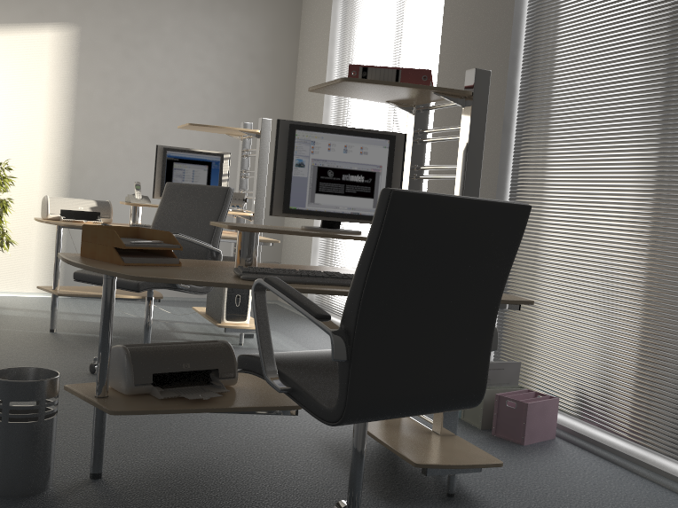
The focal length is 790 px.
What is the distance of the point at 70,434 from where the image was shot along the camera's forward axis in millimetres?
3174

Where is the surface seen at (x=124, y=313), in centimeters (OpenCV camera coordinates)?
(-169, 47, 632)

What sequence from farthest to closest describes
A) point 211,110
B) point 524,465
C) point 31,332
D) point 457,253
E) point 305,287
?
point 211,110, point 31,332, point 524,465, point 305,287, point 457,253

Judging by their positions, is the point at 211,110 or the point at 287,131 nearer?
the point at 287,131

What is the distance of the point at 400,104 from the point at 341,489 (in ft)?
5.31

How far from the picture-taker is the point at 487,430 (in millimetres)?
3692

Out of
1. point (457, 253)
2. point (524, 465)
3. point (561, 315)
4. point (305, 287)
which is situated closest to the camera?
point (457, 253)

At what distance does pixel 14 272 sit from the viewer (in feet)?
22.3

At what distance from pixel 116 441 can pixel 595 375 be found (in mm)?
2115

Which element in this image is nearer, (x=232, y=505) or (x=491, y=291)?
(x=491, y=291)

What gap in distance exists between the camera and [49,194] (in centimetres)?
683

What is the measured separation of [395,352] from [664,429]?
179cm

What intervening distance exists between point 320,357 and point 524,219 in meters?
0.72

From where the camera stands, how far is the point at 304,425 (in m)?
3.56

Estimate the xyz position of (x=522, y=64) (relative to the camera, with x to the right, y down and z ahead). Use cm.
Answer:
(100, -104, 427)

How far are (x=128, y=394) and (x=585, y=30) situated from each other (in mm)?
2704

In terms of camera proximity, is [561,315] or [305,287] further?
[561,315]

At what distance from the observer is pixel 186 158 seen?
563cm

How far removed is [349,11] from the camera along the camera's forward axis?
262 inches

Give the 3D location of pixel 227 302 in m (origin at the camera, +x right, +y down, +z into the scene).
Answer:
(-0.74, 0.33, 5.32)

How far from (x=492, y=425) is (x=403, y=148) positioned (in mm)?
1387

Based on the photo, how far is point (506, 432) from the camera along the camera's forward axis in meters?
3.56

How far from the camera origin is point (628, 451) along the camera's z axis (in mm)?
3327
